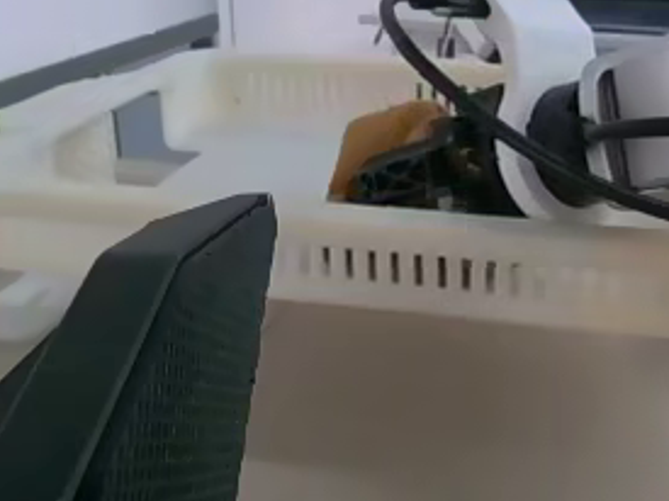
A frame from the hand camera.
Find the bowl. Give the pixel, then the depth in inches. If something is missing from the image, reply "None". None
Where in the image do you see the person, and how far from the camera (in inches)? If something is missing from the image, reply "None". None
If I'm looking through this camera, how far away is the big off-white plastic basket at (487, 259), in inches? If something is missing from the image, reply "None". 13.1 in.
